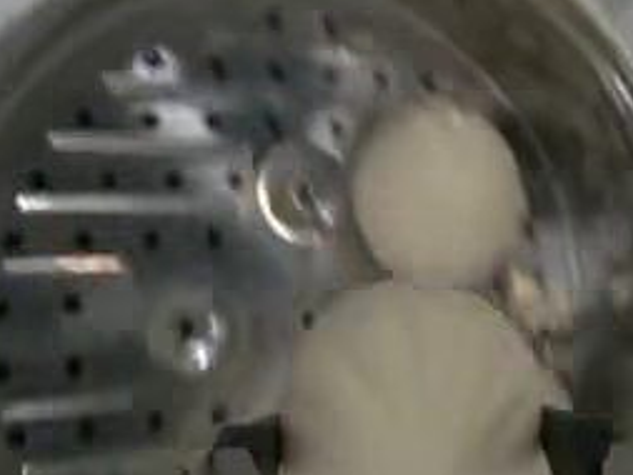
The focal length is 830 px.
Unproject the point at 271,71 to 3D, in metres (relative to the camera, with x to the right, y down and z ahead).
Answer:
(-0.018, -0.069, 0.346)

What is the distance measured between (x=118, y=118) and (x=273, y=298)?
9.2cm

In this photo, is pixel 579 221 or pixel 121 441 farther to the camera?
pixel 579 221

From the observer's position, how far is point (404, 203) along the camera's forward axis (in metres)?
0.326

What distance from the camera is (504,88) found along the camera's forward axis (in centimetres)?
37.7

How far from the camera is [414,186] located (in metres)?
0.325

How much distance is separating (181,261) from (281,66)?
9.1cm

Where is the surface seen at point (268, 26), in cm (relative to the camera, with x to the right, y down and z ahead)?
(-1.9, -8.8, 34.8)

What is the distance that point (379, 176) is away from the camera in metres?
0.332

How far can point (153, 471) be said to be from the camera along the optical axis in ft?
1.044

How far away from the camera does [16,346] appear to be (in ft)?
0.987

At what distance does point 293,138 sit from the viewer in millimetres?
347

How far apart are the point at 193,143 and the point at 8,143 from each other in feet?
0.221

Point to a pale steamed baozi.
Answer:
[416,396]

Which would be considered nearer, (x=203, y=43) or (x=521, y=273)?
(x=203, y=43)

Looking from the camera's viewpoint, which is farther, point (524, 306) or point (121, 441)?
point (524, 306)

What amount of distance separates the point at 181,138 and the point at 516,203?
0.138m

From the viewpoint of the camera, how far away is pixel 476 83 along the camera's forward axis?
0.379 meters
